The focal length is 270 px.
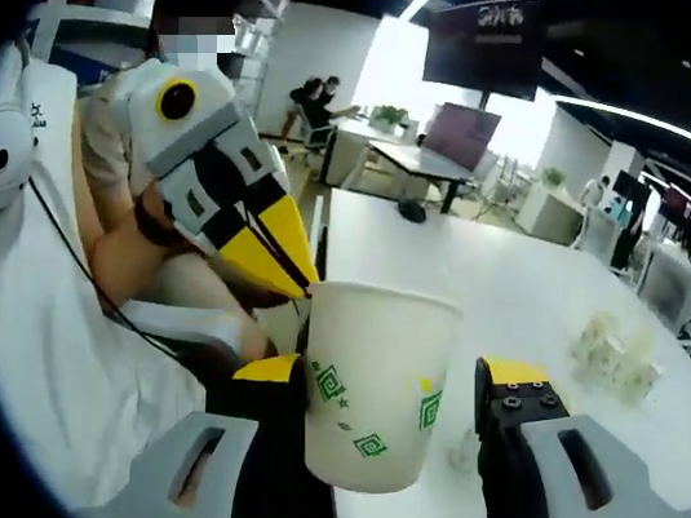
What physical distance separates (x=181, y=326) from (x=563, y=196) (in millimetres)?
4855

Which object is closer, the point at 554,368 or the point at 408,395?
the point at 408,395

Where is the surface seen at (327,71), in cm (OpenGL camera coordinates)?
(-42.1, 314.2, -385.4)

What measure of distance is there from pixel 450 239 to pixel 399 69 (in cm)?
454.7

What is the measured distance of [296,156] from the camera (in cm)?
390.3

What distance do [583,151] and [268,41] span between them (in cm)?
596.9

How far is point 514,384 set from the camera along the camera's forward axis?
0.246ft

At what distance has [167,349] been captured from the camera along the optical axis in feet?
1.07

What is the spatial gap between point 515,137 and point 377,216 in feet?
17.02

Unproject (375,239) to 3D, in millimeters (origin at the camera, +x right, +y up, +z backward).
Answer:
(59, 38, -539)

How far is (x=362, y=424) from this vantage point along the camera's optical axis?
8.5cm

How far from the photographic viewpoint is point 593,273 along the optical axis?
0.71 m

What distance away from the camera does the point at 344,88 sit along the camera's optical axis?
4.04 m

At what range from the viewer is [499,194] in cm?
398.2

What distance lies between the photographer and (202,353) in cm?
36.3

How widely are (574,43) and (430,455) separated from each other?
4.08m

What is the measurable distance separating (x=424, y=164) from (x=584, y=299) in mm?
645

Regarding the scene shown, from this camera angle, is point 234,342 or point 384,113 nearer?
point 234,342

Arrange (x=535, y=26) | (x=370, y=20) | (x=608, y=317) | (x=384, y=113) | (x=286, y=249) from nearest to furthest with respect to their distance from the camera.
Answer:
(x=286, y=249)
(x=608, y=317)
(x=535, y=26)
(x=384, y=113)
(x=370, y=20)

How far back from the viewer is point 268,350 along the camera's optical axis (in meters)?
0.41

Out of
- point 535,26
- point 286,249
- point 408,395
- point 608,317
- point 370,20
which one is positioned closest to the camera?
point 408,395

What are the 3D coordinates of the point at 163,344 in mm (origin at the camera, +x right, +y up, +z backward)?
(-291, -138, -347)

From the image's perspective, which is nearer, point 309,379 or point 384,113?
point 309,379
